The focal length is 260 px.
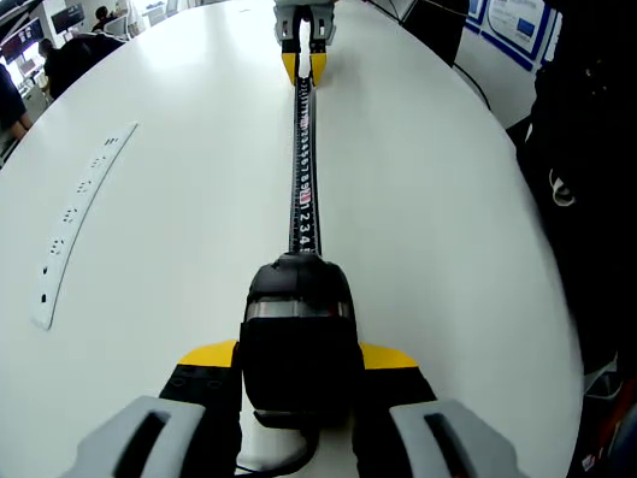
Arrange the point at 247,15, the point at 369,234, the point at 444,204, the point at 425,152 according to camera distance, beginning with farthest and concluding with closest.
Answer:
the point at 247,15
the point at 425,152
the point at 444,204
the point at 369,234

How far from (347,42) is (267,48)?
0.600 feet

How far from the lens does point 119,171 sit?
0.223 m

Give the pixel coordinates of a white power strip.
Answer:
[77,216]

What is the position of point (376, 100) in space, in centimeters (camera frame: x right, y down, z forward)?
(8.1, -18.9, 30.6)

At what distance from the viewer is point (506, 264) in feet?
0.635

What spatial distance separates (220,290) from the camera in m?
0.170

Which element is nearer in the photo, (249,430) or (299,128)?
(249,430)

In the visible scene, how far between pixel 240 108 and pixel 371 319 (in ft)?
0.925

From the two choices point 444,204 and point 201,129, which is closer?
point 444,204

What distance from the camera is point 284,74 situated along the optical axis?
335mm

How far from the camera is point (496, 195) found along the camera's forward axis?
0.771 ft

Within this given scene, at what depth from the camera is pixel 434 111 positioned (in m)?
0.308

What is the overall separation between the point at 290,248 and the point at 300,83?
245 millimetres

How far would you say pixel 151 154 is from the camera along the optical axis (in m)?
0.237

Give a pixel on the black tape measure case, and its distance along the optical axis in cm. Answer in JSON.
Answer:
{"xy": [300, 326], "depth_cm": 8.1}

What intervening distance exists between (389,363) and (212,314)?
4.92 inches

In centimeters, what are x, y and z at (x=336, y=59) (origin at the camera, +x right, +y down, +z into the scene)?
(3.6, -32.6, 37.9)

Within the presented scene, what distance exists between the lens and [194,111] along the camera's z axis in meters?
0.279
